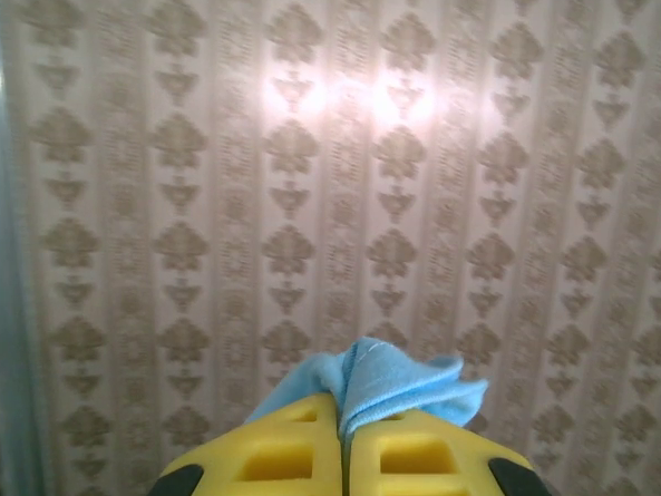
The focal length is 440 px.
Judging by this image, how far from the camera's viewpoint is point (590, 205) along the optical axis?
1.973 ft

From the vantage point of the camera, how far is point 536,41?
21.63 inches

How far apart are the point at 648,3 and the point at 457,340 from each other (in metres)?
0.508

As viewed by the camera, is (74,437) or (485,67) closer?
(485,67)

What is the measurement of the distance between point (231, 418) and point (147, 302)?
208mm

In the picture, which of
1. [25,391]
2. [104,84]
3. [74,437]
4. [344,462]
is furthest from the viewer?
[74,437]

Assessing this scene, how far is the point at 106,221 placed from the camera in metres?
0.557

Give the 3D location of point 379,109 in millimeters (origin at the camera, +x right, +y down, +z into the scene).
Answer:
(62, -175, 552)

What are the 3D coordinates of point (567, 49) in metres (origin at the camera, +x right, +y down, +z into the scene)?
(0.307, -0.257, 0.554)

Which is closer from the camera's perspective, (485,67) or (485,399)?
(485,67)

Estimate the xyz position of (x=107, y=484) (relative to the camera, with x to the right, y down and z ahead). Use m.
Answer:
(-0.332, 0.352, 0.641)

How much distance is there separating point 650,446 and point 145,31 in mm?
959

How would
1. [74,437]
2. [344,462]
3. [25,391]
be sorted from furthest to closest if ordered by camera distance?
[74,437] → [25,391] → [344,462]

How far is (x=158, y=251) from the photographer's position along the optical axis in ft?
1.871

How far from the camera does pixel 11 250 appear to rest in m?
0.548

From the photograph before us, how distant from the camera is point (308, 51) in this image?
53.0 centimetres

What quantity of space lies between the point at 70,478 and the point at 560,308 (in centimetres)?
76.4

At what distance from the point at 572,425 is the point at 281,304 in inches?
19.76

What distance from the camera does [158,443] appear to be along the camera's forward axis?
63.2cm

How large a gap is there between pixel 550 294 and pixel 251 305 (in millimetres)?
431

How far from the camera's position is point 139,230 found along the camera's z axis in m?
0.562

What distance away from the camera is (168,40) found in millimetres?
516

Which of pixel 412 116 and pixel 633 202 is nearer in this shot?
pixel 412 116
